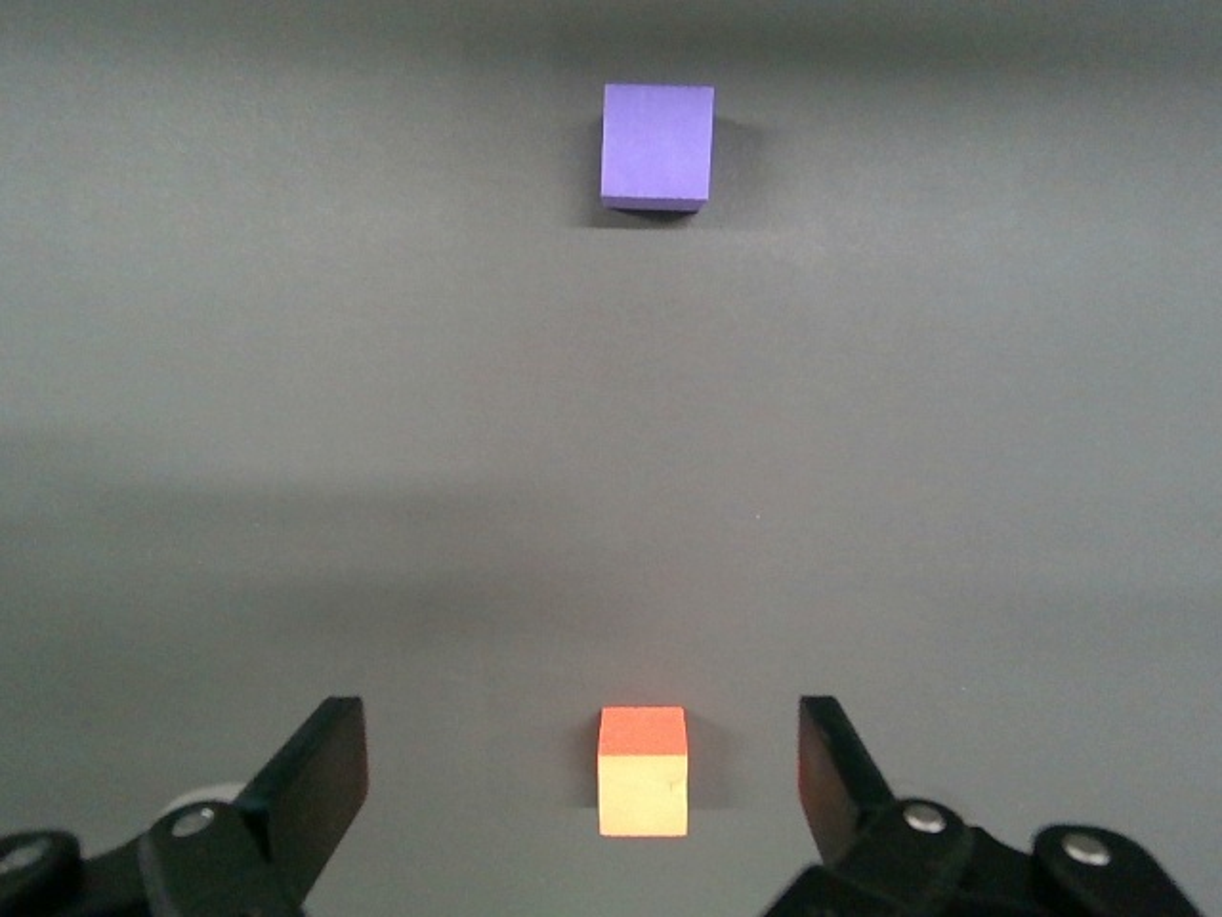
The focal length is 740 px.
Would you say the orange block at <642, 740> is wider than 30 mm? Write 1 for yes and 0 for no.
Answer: 1
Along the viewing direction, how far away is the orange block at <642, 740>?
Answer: 513 mm.
